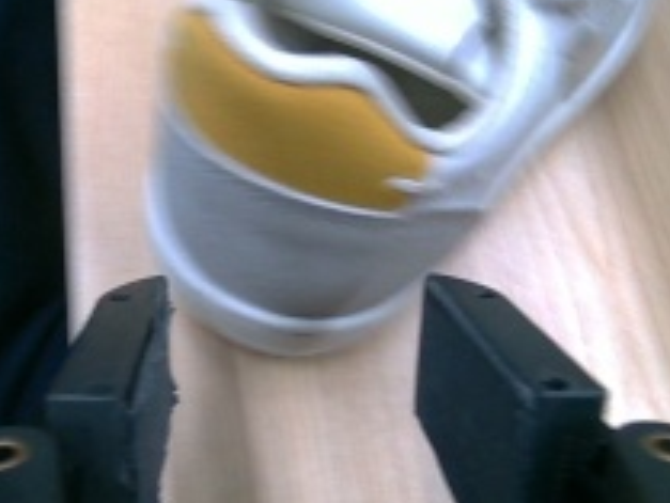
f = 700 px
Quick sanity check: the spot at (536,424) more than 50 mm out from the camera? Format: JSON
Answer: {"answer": true}
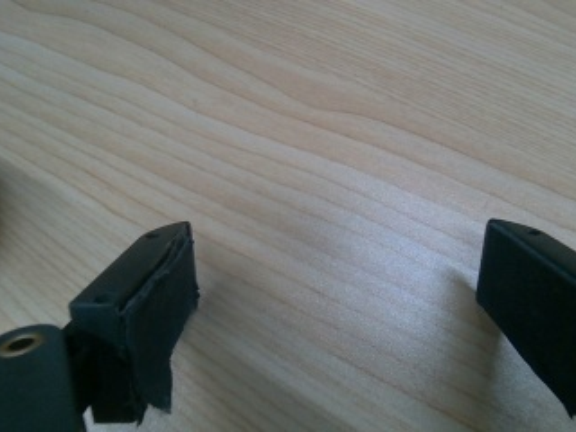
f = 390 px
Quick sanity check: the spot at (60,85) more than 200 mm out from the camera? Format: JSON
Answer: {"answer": false}
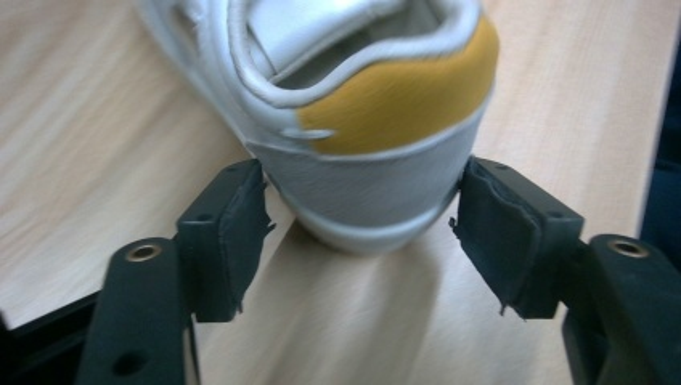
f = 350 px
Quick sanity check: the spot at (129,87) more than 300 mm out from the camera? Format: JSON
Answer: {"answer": false}
